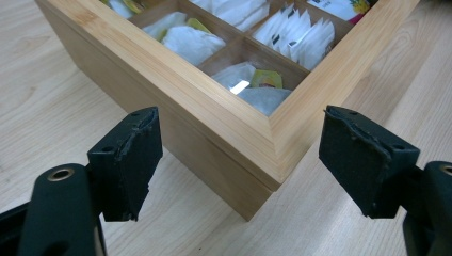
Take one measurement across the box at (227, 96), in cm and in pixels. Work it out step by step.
True span ≈ 12.9 cm
Opposite edges: (227, 25), (227, 202)
Apparent span = 202 − 25 = 177 px
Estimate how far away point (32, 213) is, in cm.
5.4
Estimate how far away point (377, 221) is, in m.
0.17
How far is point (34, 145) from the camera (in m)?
0.19
